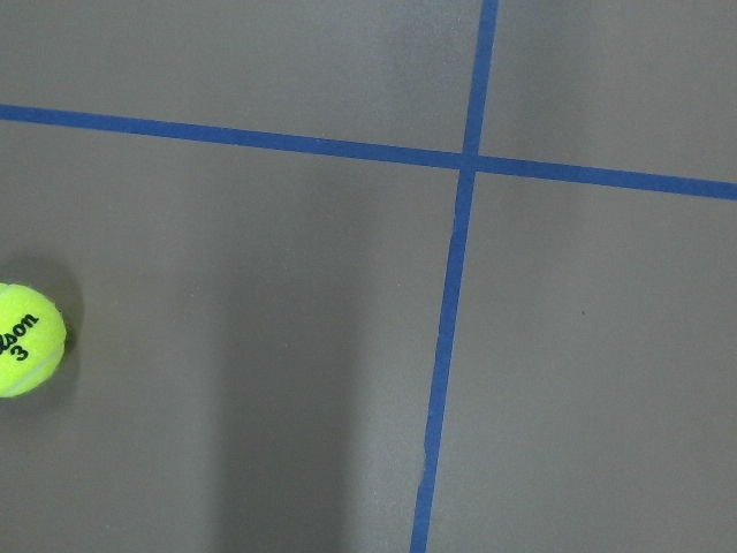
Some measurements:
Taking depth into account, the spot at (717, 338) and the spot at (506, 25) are 232 millimeters apart.
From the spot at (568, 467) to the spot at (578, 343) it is 78 millimeters.
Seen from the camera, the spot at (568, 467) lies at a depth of 332 millimeters.
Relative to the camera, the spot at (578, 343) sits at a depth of 330 millimeters.
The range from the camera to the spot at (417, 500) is 339 millimeters.
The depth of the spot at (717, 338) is 324 millimeters.
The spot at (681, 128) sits 323 millimeters from the camera.
